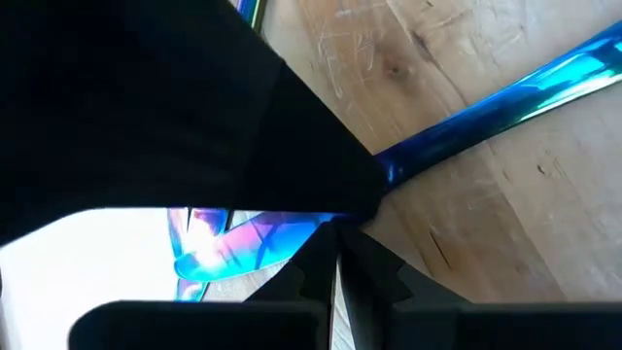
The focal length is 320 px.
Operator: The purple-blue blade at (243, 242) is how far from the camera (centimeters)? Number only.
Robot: 11.5
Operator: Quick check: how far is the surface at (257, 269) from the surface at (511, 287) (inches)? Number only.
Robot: 3.0
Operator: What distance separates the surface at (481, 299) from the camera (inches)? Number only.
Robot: 2.9
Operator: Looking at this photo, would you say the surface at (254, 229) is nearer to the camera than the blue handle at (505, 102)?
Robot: No.
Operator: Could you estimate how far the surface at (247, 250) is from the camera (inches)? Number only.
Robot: 4.5
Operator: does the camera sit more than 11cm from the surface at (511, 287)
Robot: No.
